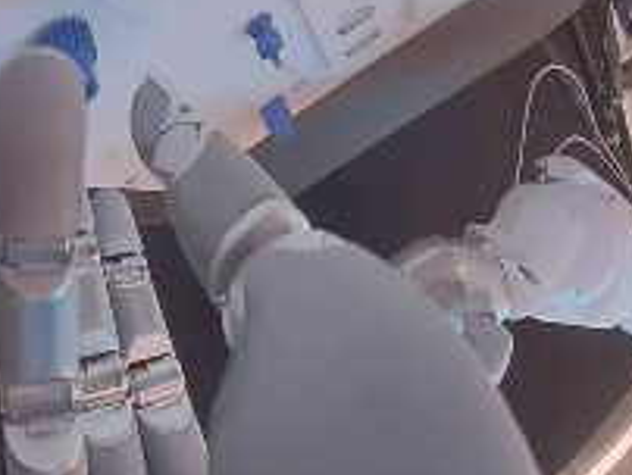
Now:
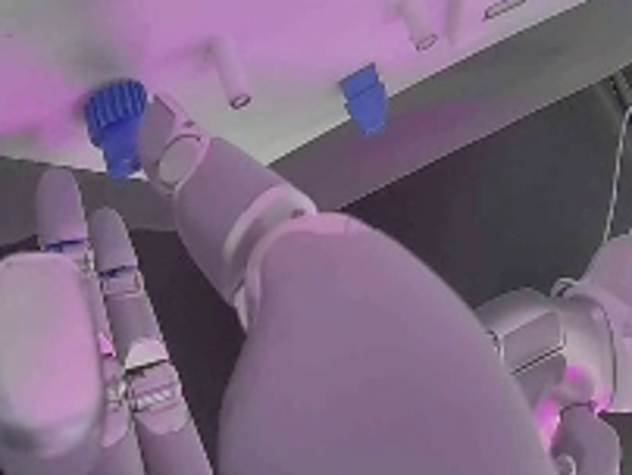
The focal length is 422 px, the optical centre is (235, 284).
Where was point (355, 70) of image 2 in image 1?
[269, 100]
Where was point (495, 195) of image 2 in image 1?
[440, 161]
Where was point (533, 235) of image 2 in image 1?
[478, 193]
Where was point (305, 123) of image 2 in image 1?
[248, 133]
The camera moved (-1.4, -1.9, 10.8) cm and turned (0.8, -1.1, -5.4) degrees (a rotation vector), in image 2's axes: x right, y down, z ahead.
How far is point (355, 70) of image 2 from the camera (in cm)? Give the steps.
In image 1: (269, 100)
Lens distortion: too large to triangulate
Estimated depth ~ 19.5 cm
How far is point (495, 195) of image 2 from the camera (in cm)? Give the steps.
In image 1: (440, 161)
Lens distortion: too large to triangulate
Estimated depth ~ 60.4 cm
